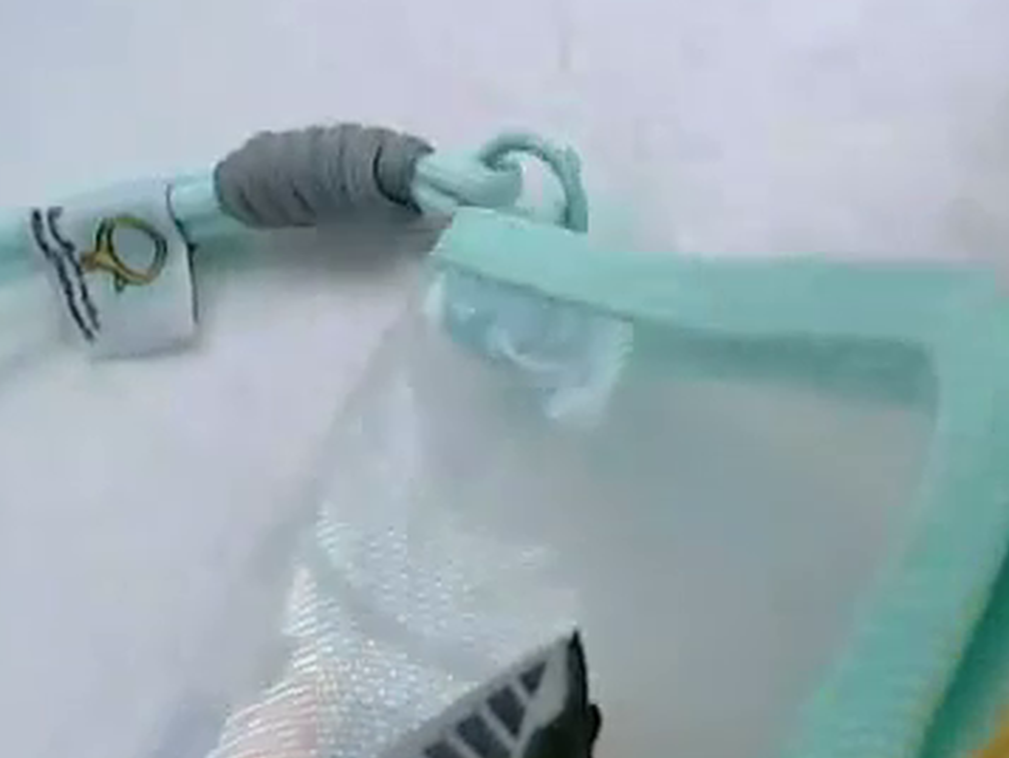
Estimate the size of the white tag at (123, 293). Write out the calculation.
True size ≈ 3.0 cm
Edge pixels: (97, 193), (139, 354)
Size in the image = √((139 - 97)² + (354 - 193)²) = 166 px
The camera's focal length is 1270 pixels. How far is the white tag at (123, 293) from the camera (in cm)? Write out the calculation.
Depth = focal length × true size / size in the image = 1270 × 3.0 / 166 = 23.0 cm
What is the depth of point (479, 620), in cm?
17.5
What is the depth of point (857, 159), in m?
0.20
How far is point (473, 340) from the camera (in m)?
0.19
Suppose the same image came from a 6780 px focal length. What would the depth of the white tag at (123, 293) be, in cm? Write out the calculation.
Depth = focal length × true size / size in the image = 6780 × 3.0 / 166 = 122.5 cm
